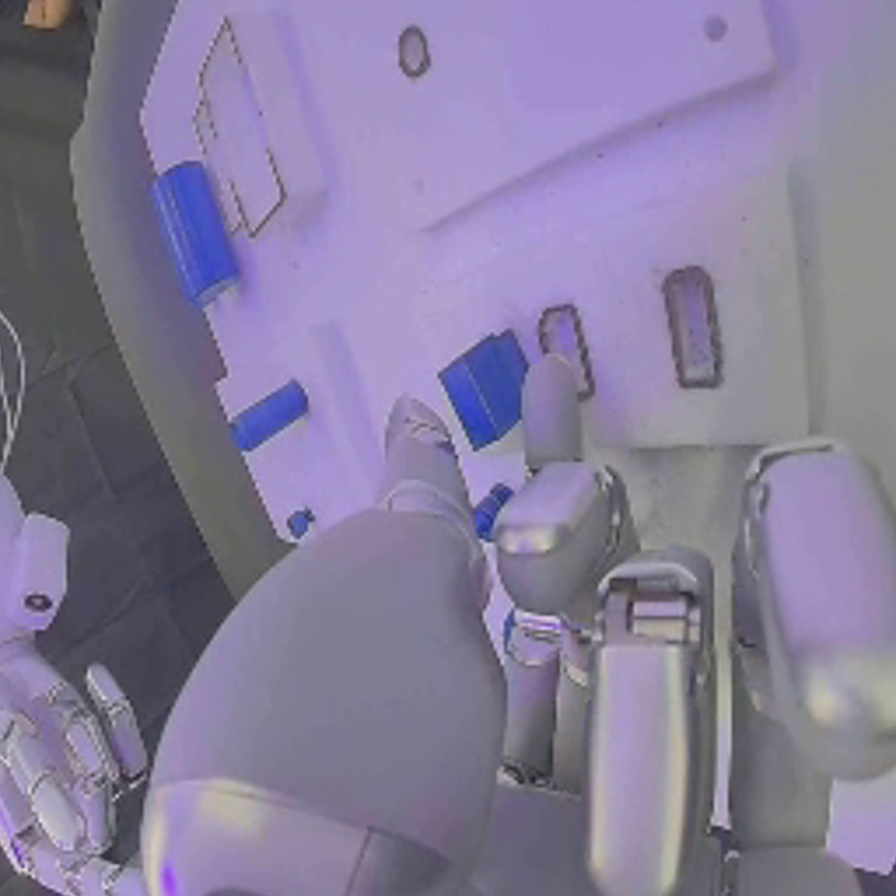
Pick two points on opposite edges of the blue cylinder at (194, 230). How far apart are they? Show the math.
True size ≈ 6.1 cm
Endpoints: (174, 170), (216, 296)
Size in pixels = √((216 - 174)² + (296 - 170)²) = 133 px
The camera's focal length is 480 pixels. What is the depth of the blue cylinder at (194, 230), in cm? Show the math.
Depth = focal length × true size / size in pixels = 480 × 6.1 / 133 = 22.0 cm
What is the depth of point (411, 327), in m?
0.174
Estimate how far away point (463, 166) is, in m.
0.122
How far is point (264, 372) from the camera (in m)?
0.245
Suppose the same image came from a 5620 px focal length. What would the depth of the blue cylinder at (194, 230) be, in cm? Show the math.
Depth = focal length × true size / size in pixels = 5620 × 6.1 / 133 = 257.8 cm
